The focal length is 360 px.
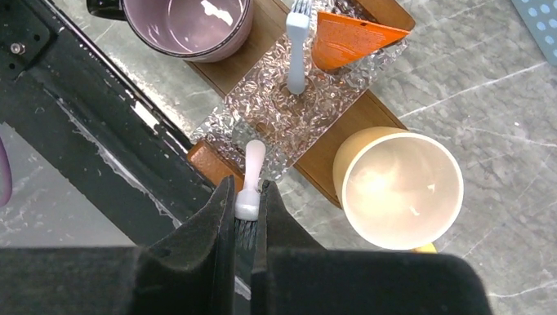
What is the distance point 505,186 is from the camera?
1.227ft

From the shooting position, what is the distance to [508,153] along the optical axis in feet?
1.204

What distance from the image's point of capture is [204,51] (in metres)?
0.239

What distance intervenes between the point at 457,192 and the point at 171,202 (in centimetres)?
27.2

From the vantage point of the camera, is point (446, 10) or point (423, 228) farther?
point (446, 10)

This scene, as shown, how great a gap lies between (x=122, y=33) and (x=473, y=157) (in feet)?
1.240

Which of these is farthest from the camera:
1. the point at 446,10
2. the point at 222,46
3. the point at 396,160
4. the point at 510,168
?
the point at 510,168

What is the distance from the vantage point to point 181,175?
1.221 feet

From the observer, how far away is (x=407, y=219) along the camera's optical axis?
0.869ft

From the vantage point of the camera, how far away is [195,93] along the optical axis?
0.356m

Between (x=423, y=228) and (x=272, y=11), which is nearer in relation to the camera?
(x=423, y=228)

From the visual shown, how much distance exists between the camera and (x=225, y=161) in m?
0.276

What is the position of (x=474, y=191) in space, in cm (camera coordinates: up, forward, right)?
(-3.5, 37.5, 20.3)

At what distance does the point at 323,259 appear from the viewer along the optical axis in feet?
0.109

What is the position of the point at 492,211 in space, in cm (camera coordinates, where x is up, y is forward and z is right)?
(-5.6, 38.0, 22.4)

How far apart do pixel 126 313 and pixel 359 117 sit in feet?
1.047

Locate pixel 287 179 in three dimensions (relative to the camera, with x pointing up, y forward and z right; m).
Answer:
(-0.023, 0.374, 0.008)

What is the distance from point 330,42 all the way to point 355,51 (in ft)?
0.054

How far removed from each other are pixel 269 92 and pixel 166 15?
0.120m

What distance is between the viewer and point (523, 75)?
351mm

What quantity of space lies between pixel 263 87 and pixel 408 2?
17.9 centimetres

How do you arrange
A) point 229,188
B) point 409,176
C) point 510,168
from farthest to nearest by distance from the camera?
point 510,168 > point 409,176 > point 229,188

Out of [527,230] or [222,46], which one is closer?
[222,46]
